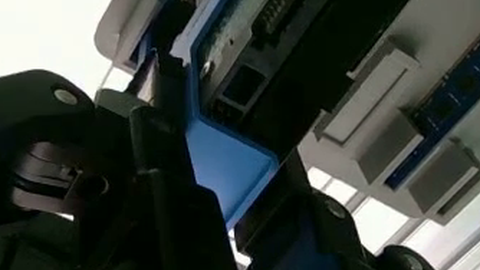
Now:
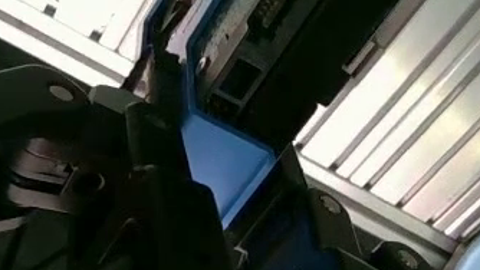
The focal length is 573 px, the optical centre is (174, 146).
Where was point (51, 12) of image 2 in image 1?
out of view
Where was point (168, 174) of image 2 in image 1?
on the gripper
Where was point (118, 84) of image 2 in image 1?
hidden
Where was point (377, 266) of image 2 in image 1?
on the gripper
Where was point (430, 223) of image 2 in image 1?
out of view
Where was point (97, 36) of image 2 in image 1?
hidden
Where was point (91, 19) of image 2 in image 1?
hidden
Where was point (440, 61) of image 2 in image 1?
out of view
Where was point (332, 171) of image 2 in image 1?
out of view
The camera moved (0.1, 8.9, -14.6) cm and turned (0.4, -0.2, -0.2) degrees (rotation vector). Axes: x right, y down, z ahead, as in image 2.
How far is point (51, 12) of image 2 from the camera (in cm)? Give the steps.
Same point in image 1: out of view, so can't triangulate
Depth by eye ≈ 44.4 cm
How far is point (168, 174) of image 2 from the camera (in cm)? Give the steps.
Same point in image 1: it moves with the camera, so can't triangulate
Depth by eye ≈ 9.5 cm
